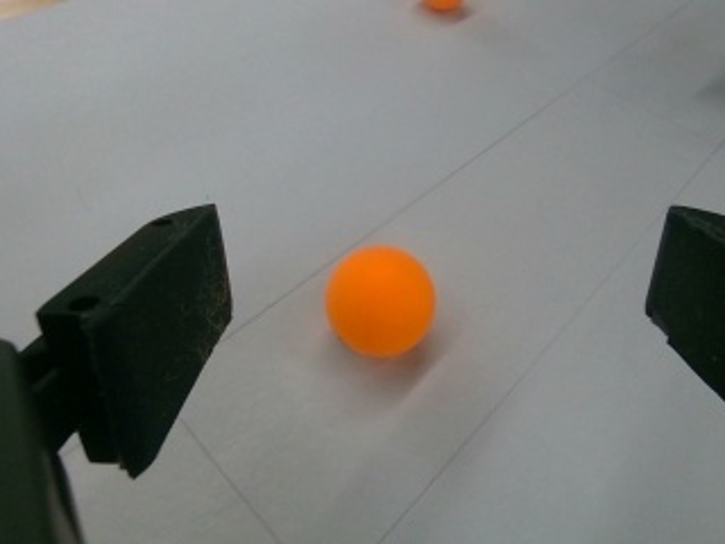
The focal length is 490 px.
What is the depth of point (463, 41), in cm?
33.9
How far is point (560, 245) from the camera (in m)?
0.23
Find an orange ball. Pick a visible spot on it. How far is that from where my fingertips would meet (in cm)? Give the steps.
Where the fingertips would meet: at (428, 250), depth ≈ 10.8 cm
Orange ball: at (379, 298), depth ≈ 16.4 cm
Forward = object depth - fingertip depth = 16.4 - 10.8 = 5.6 cm
Right of the fingertips ≈ -1.4 cm
Down from the fingertips ≈ 1.3 cm
Distance = √(forward² + right² + down²) = √(5.6² + (-1.4)² + 1.3²) = 5.9 cm
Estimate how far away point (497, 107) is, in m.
0.29
